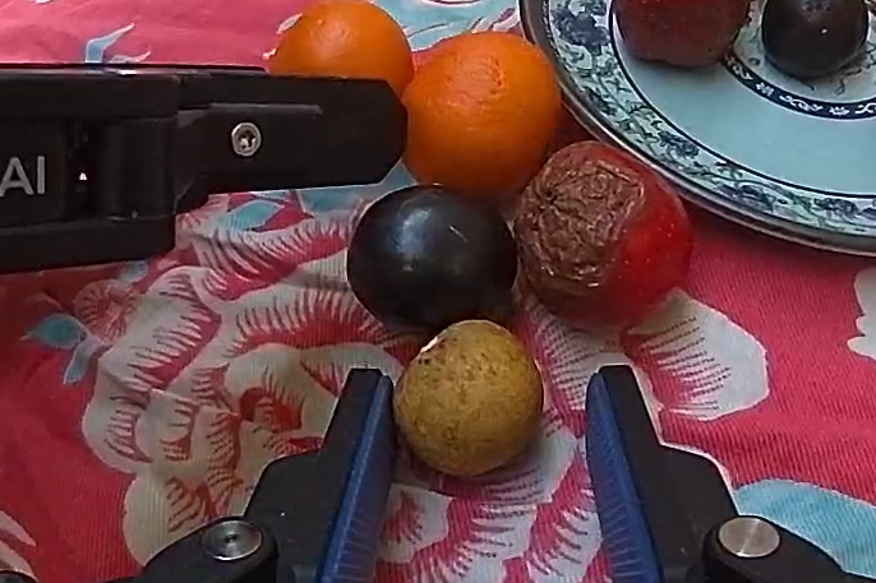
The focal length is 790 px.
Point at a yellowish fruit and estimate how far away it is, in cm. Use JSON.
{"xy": [469, 398], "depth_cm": 11.1}
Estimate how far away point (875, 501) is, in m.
0.11
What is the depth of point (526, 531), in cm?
11.5
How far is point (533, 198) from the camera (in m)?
0.13
